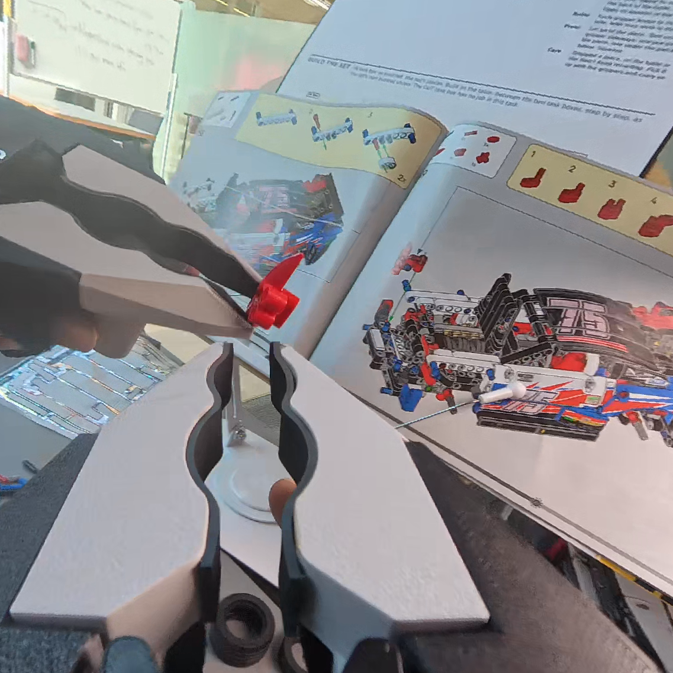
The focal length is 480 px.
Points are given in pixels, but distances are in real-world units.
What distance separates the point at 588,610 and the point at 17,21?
10.702 ft

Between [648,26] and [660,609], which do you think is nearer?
[660,609]

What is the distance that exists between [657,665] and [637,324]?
0.21 meters

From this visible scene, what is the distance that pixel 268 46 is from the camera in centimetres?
484.1

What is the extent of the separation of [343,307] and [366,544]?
26.7 centimetres

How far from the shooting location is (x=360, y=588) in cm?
6.5

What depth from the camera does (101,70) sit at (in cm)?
271.6

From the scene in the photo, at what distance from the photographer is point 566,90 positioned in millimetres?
351

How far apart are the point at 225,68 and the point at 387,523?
19.241ft

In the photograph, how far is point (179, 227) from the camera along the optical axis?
18.6cm

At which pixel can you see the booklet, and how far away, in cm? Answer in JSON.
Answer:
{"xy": [548, 351], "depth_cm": 30.2}

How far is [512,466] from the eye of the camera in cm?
29.3

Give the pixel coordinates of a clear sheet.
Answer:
(75, 388)

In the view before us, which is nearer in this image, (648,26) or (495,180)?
(495,180)

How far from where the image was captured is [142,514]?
7.1 centimetres

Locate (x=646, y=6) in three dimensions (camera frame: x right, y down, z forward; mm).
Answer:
(183, -198, 358)

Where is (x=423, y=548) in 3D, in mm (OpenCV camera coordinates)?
(13, 33, 73)

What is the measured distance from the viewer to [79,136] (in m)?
0.20

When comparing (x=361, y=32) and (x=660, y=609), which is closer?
(x=660, y=609)
